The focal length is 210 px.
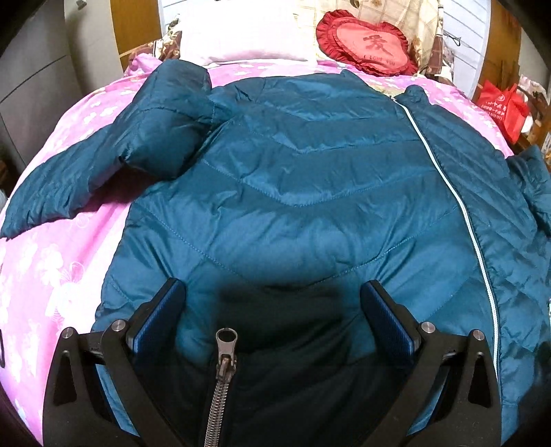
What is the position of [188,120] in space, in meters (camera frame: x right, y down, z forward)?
(-0.067, -0.085, 0.146)

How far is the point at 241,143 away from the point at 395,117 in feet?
0.71

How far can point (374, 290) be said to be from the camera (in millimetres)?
91

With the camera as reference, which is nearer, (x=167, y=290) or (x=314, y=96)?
(x=167, y=290)

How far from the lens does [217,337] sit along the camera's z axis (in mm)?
84

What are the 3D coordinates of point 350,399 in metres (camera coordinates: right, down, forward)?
(0.035, 0.079, 0.067)

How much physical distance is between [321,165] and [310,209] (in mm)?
48

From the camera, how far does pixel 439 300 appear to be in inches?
3.38

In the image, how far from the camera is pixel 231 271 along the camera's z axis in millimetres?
106

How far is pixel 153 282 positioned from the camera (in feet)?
0.32

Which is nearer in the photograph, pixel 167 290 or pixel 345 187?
pixel 167 290

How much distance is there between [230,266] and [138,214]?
0.08 metres

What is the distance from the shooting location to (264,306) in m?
0.10

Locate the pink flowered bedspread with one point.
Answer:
(52, 275)

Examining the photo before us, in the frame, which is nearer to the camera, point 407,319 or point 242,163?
point 407,319

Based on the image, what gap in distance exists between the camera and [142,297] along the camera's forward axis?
0.305 ft

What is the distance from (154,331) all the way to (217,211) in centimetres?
7.8

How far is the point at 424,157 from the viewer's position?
0.18 metres
